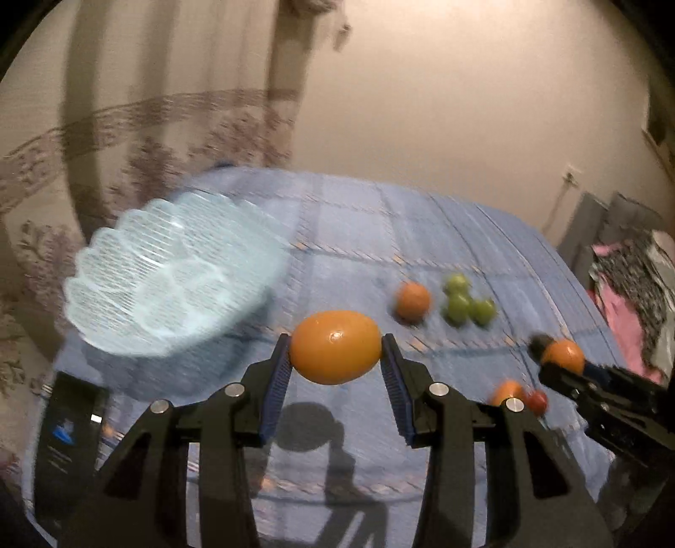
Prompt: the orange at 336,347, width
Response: approximately 40 mm

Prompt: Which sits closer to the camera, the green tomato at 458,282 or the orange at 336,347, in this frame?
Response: the orange

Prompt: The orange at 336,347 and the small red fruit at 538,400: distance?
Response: approximately 223 mm

